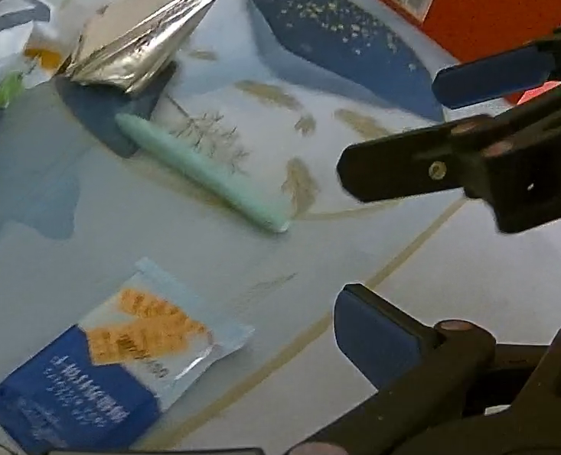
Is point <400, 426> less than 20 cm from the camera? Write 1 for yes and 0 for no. 1
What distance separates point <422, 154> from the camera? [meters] Around 0.165 m.
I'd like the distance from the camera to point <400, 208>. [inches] Around 11.1 in.
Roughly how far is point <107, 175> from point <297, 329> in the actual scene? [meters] Around 0.106 m.
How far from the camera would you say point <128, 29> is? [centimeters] Around 24.1 cm.
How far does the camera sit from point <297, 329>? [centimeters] Around 22.5 cm.
